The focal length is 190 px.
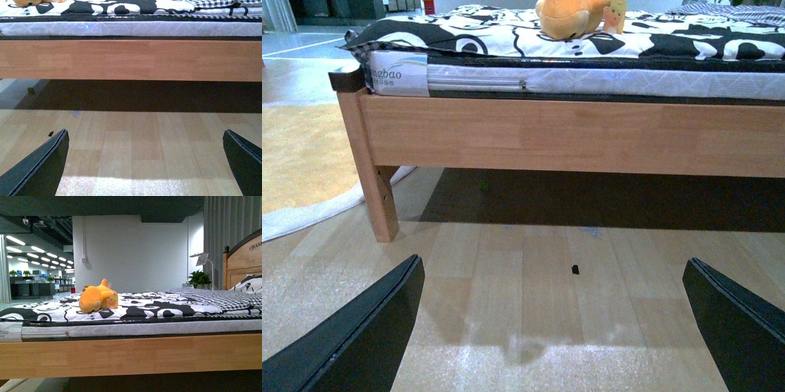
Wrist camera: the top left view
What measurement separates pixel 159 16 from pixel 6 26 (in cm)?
59.6

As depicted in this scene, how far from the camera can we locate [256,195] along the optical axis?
0.265ft

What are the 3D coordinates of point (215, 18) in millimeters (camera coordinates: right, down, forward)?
(326, -309, 723)

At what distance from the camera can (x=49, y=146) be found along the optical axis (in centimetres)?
8.5

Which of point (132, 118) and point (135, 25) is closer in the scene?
point (135, 25)

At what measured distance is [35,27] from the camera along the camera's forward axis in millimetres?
721

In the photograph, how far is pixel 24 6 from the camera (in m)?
0.782

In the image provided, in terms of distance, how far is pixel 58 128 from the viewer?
0.948 metres

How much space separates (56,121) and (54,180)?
986 mm

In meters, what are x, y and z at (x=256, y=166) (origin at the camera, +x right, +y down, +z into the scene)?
(0.052, 0.029, 0.079)

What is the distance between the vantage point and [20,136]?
902 millimetres

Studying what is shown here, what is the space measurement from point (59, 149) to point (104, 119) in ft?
2.986

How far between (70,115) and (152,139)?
0.466 meters

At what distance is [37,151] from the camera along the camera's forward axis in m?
0.081

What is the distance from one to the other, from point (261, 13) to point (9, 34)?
1000 millimetres

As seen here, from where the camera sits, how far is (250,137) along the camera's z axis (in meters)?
0.894

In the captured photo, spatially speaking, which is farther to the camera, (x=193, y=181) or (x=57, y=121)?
(x=57, y=121)

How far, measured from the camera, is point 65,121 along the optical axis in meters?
0.986

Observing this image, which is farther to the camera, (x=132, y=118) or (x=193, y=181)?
(x=132, y=118)

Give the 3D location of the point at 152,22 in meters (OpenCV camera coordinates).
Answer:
(0.080, -0.290, 0.713)
